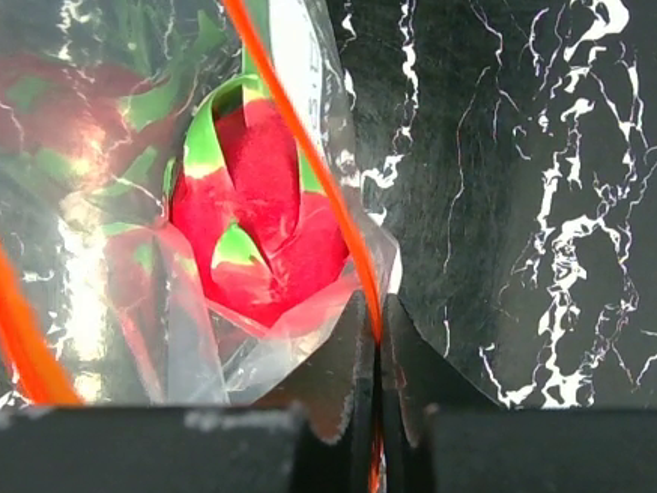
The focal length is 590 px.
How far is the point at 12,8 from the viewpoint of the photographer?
33.6 cm

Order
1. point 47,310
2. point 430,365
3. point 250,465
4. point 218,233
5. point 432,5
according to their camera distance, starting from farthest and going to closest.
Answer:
point 47,310 → point 432,5 → point 218,233 → point 430,365 → point 250,465

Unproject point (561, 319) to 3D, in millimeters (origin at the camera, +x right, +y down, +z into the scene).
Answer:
(159, 50, 390)

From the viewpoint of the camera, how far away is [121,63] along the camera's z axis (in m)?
0.35

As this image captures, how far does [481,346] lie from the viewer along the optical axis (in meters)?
0.39

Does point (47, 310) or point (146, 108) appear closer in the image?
point (146, 108)

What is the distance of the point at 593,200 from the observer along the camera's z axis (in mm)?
372

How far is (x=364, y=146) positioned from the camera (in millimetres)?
358

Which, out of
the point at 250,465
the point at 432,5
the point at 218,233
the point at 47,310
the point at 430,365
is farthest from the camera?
the point at 47,310

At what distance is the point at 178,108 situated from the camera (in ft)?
1.15

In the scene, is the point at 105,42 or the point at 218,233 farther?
the point at 105,42

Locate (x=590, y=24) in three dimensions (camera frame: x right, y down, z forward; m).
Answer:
(0.162, -0.138, 0.347)

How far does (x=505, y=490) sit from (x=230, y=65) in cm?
34.0

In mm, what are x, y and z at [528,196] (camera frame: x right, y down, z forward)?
(129, -33, 370)

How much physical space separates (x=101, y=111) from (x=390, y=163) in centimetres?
17.2

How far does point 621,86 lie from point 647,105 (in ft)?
0.07

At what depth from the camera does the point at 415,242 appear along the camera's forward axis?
373 mm

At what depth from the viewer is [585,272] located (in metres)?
0.38

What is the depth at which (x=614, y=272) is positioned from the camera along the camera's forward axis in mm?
384

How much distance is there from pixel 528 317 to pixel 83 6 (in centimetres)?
33.2

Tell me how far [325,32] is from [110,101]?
131 millimetres

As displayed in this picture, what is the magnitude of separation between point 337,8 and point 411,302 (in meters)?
0.19

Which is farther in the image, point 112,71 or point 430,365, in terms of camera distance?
point 112,71
